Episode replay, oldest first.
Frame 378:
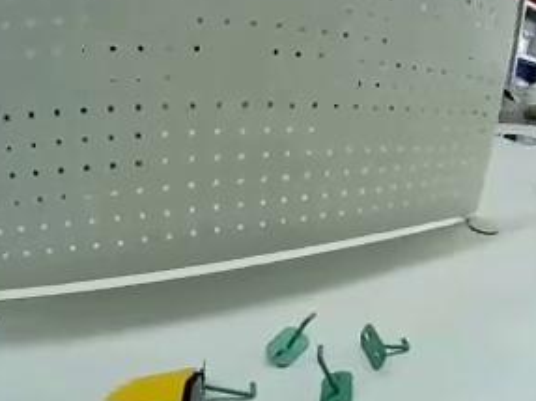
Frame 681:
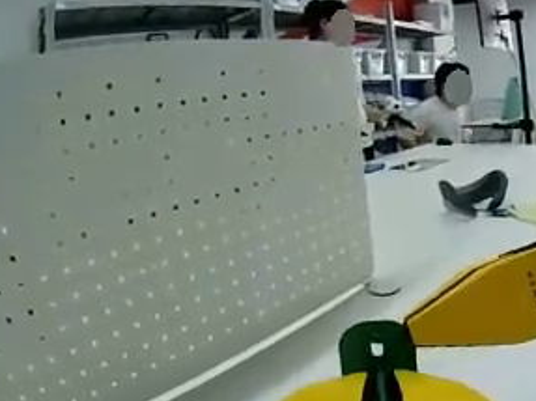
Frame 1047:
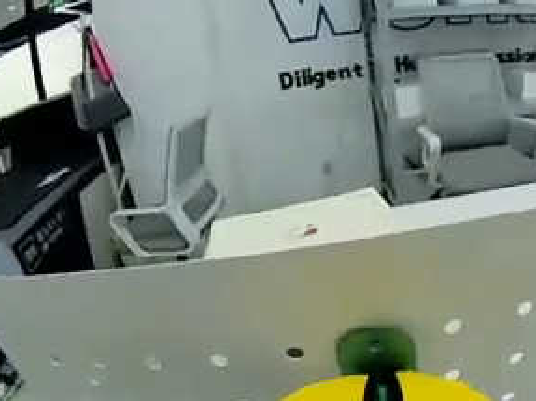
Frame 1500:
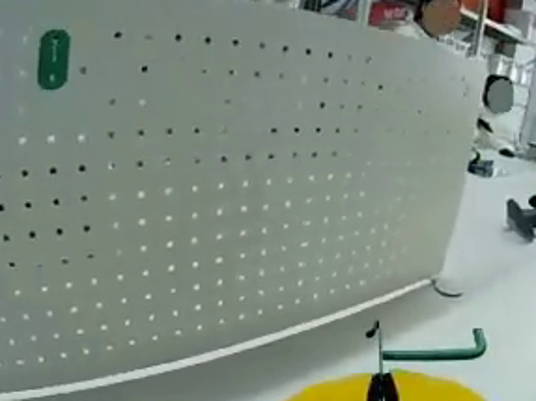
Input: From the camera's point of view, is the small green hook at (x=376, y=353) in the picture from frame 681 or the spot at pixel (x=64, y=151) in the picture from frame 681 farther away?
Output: The spot at pixel (x=64, y=151) in the picture from frame 681
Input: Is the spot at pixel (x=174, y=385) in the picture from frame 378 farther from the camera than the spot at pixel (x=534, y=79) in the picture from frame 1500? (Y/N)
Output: N
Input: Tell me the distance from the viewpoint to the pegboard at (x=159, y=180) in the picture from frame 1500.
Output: Approximately 336 millimetres
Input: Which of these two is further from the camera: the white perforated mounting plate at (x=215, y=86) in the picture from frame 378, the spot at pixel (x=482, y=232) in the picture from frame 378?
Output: The spot at pixel (x=482, y=232) in the picture from frame 378
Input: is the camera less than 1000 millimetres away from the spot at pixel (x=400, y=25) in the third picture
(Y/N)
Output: N
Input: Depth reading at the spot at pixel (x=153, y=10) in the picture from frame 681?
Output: Approximately 2251 millimetres
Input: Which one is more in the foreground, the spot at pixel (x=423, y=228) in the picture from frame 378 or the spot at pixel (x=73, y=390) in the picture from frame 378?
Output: The spot at pixel (x=73, y=390) in the picture from frame 378
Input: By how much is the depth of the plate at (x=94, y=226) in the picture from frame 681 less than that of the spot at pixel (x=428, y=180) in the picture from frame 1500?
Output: 163 millimetres
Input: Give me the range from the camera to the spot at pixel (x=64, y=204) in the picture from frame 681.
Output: Approximately 331 millimetres
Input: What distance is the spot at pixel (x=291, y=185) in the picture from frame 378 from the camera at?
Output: Approximately 427 millimetres
